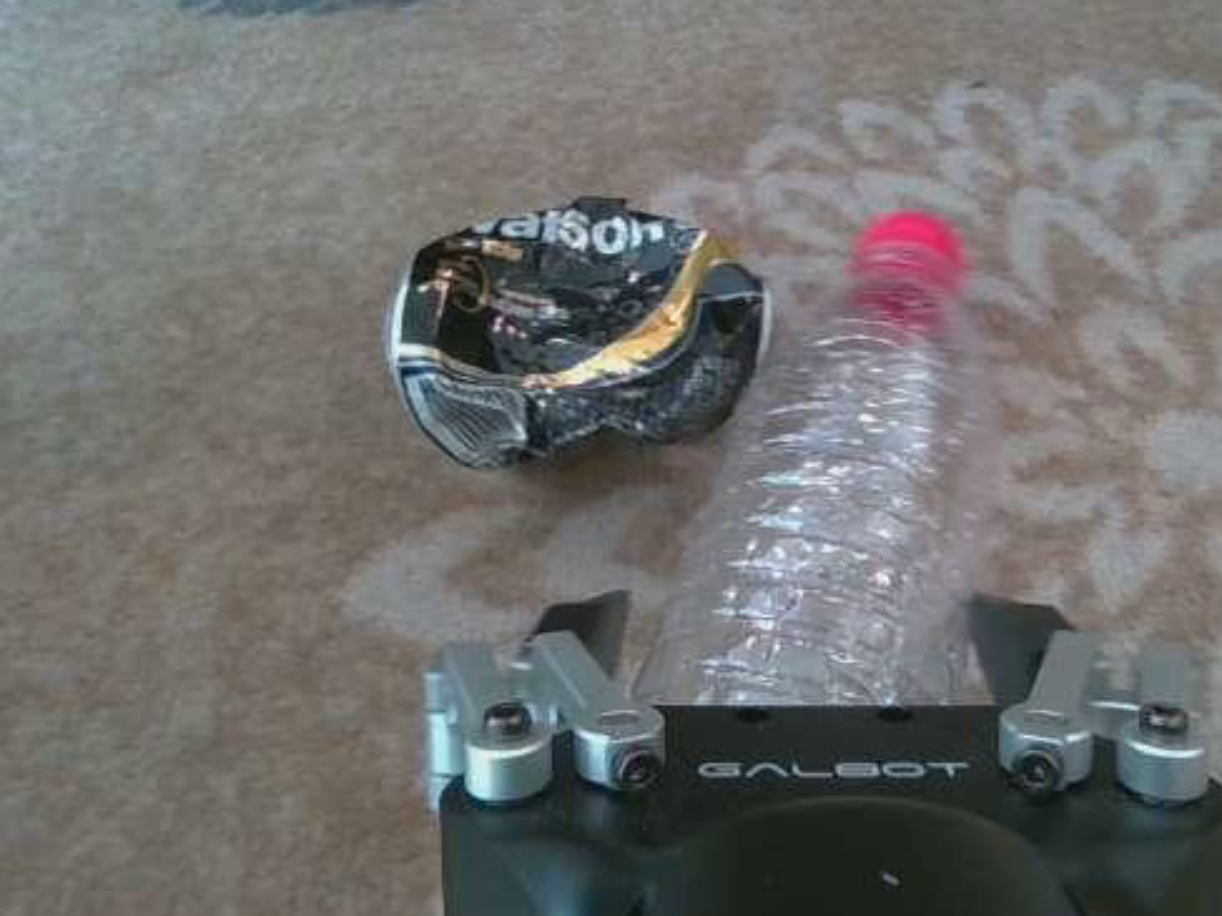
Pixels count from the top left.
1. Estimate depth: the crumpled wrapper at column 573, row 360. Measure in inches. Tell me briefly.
The distance from the camera to the crumpled wrapper at column 573, row 360 is 10.3 in.
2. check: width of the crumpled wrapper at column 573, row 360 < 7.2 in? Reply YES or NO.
YES
